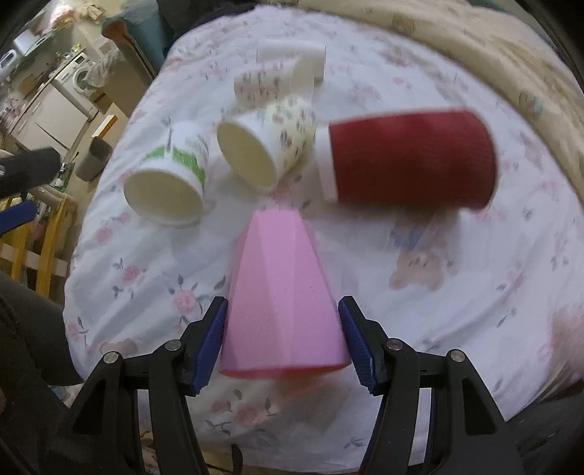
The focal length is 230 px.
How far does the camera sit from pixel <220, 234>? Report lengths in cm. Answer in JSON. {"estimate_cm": 18.4}
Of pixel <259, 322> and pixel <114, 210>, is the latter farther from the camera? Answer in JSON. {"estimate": true}
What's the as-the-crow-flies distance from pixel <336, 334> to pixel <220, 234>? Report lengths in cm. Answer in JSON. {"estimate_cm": 12.8}
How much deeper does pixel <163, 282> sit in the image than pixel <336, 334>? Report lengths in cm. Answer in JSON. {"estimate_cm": 7.3}
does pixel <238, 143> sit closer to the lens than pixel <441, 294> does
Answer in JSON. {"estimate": false}
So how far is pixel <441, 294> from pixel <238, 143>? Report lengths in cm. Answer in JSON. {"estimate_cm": 19.2}
